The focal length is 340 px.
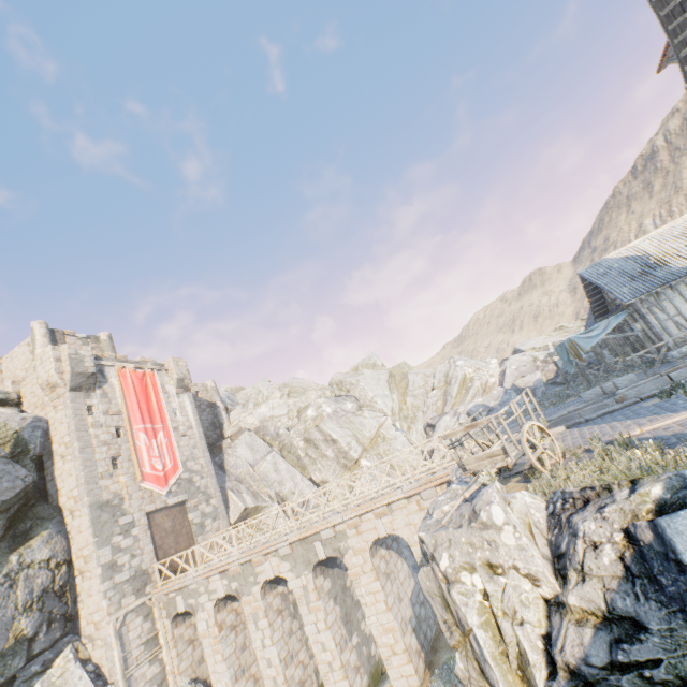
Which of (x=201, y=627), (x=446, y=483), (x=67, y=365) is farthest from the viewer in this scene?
(x=67, y=365)

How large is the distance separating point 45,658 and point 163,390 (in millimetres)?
14843

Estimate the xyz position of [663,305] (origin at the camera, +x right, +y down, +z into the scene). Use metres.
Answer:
(16.19, -1.93, 17.36)

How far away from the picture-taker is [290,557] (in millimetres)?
15867

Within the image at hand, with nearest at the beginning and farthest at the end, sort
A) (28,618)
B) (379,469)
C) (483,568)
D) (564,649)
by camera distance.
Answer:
(564,649) < (483,568) < (28,618) < (379,469)

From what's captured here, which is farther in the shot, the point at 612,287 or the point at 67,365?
the point at 67,365

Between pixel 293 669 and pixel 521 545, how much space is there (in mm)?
17072

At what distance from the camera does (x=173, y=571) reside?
2008cm

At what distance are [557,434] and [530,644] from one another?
29.3 feet

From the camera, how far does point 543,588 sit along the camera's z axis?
450 cm

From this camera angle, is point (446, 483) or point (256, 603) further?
point (256, 603)

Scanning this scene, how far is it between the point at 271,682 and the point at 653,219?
3964 inches

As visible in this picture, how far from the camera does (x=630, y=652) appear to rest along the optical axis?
346 cm

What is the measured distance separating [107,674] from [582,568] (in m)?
21.8

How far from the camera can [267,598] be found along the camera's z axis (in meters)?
16.5

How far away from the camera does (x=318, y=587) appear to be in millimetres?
15414

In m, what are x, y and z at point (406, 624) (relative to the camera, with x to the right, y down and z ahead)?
(2.65, 11.82, 14.47)

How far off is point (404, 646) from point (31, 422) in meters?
21.9

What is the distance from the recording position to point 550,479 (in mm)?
6758

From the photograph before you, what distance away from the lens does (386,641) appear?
13812mm

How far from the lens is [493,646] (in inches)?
187

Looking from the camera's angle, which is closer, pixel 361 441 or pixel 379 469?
pixel 379 469

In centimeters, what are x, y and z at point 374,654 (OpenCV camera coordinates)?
(147, 1491, 1648)
